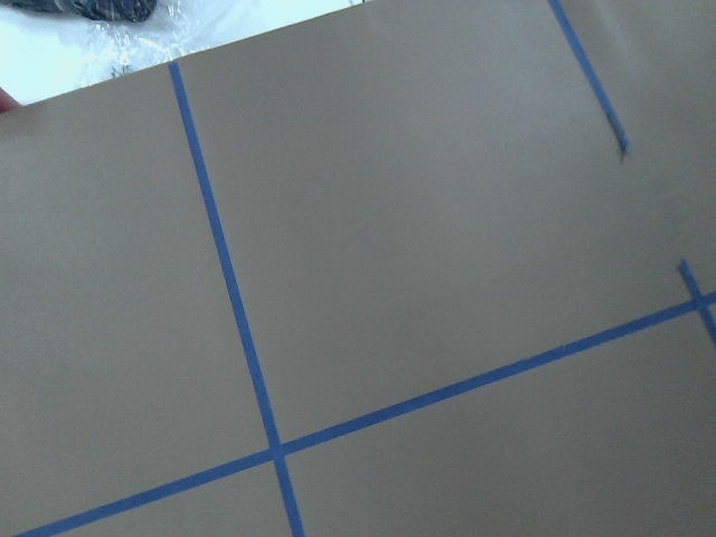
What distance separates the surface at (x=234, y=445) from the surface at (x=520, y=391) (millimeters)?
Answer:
About 252 millimeters
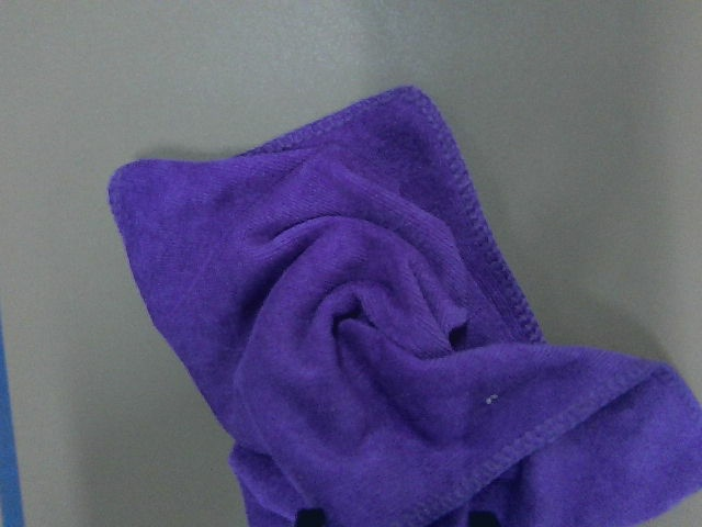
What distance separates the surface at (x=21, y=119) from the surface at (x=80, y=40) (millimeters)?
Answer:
About 40 millimeters
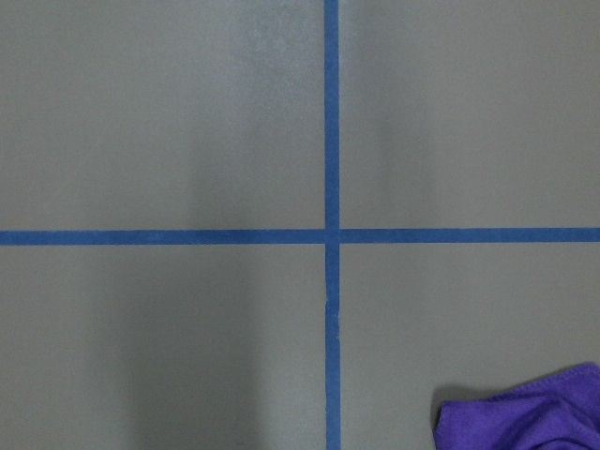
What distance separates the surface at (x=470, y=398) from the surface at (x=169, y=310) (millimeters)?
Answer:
About 214 millimeters
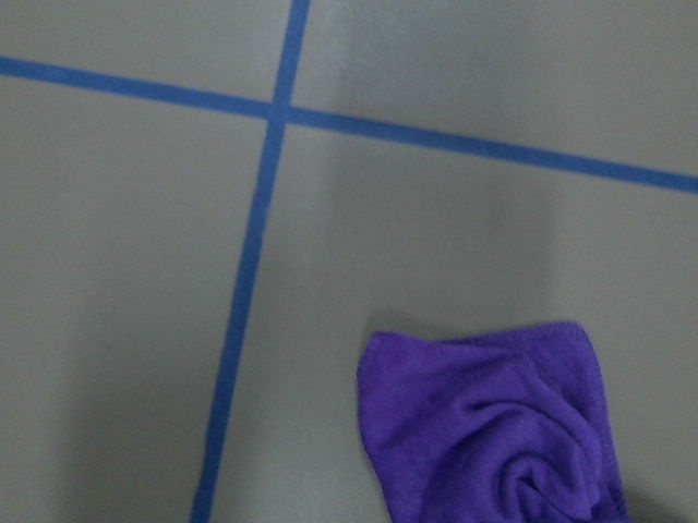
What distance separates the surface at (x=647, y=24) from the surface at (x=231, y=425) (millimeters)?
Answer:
About 319 millimeters
